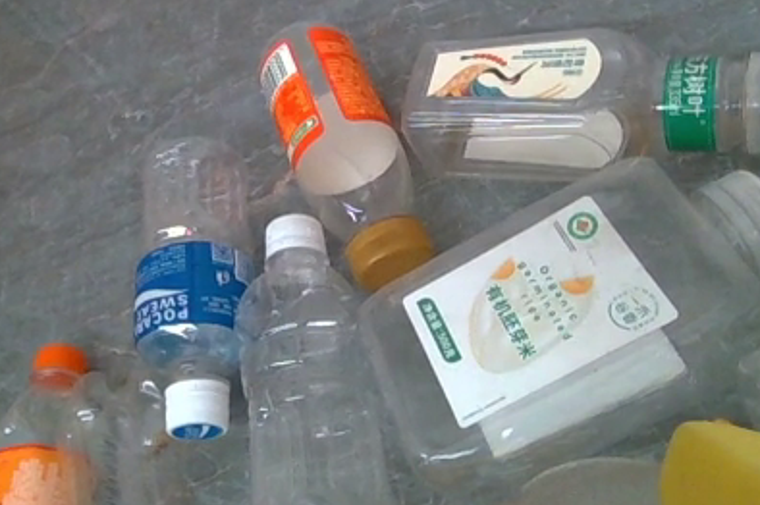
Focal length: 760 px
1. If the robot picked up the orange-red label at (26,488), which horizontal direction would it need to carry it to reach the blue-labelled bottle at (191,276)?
right
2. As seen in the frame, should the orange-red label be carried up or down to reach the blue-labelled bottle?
up
